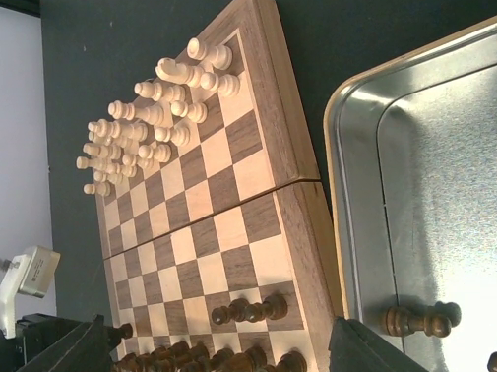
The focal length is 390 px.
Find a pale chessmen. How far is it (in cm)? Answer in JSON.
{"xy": [217, 55], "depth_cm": 27.4}
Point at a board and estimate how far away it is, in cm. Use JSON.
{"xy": [250, 149], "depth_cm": 26.5}
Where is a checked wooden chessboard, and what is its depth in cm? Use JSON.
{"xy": [211, 227], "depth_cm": 29.9}
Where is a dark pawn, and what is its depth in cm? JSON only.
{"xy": [289, 368], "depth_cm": 22.9}
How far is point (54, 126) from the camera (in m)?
0.660
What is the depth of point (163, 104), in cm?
34.7
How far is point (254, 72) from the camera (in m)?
0.262
